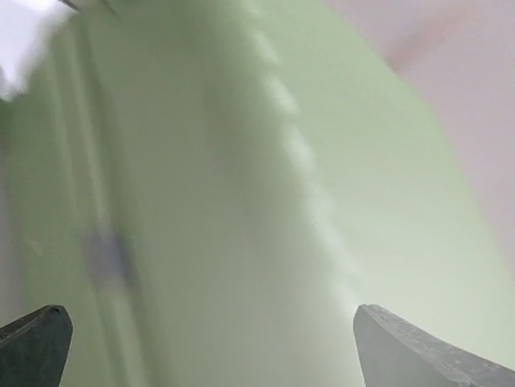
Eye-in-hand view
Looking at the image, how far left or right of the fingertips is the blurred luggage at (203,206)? left by 6 millimetres
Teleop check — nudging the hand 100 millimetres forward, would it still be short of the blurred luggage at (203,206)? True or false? false
